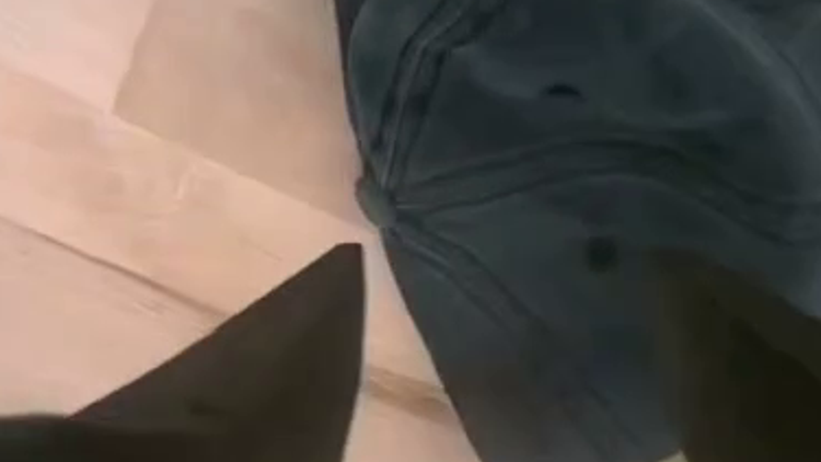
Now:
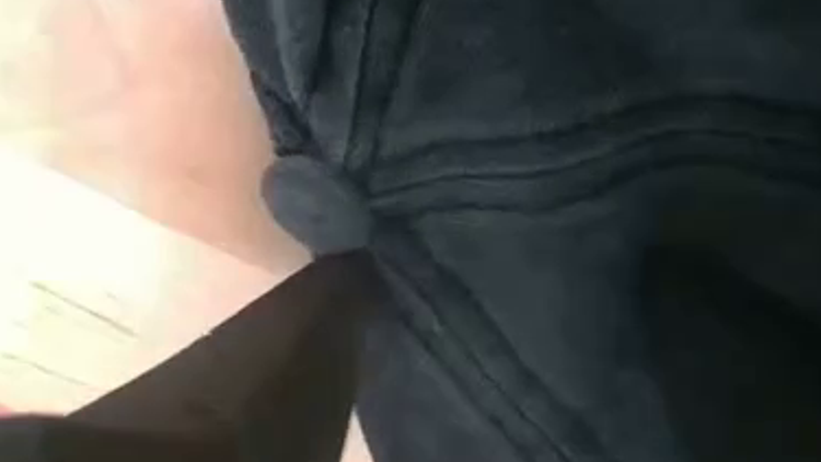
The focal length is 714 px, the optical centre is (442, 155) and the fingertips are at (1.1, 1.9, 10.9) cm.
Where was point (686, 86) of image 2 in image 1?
[551, 141]
